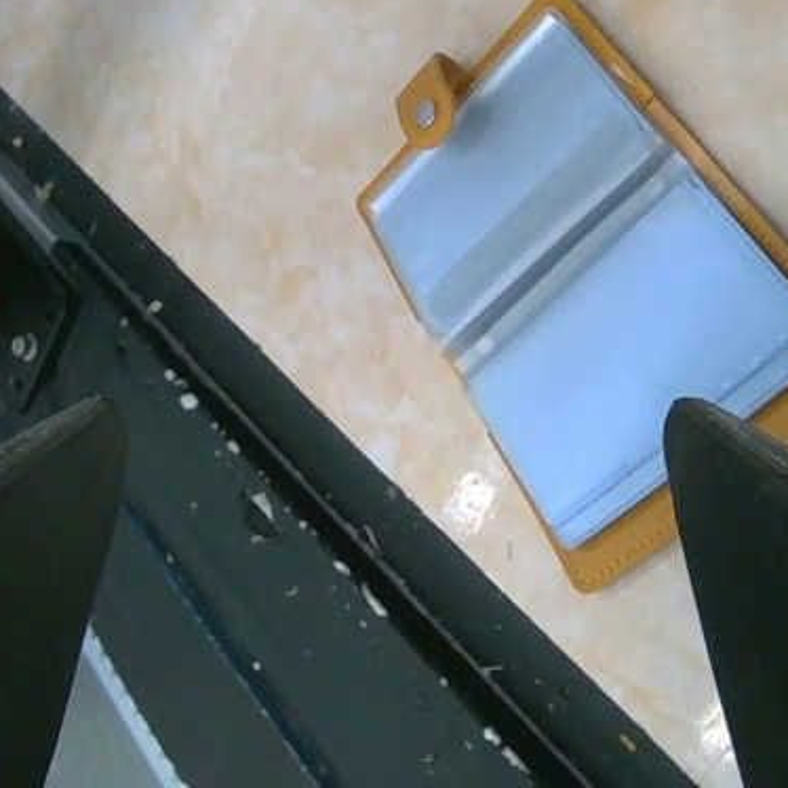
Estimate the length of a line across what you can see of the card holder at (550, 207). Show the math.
True span ≈ 9.9 cm
Edges: (456, 367), (724, 177)
Span in pixels = √((724 − 456)² + (367 − 177)²) = 329 px
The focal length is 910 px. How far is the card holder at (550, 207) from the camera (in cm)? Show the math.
Distance from the camera = focal length × true span / span in pixels = 910 × 9.9 / 329 = 27.4 cm
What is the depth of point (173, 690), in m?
0.357
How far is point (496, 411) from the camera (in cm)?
27.7
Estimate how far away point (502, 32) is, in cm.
30.8
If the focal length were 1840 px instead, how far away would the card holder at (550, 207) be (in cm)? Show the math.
Distance from the camera = focal length × true span / span in pixels = 1840 × 9.9 / 329 = 55.4 cm
